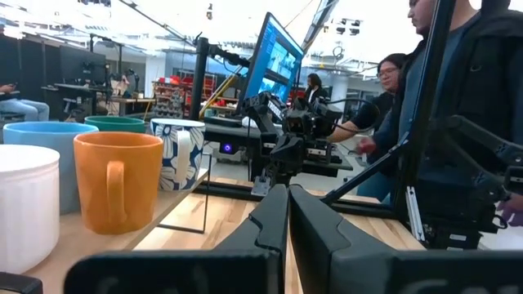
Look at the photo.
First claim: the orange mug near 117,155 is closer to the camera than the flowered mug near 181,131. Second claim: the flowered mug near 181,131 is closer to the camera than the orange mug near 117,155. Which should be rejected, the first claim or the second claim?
The second claim
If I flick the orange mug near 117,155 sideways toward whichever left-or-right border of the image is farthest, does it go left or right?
Right
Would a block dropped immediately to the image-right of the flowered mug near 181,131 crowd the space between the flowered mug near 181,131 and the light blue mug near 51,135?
No
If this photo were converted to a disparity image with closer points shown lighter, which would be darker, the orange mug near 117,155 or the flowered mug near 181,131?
The flowered mug
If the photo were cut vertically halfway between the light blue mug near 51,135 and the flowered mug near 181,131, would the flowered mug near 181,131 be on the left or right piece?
Right
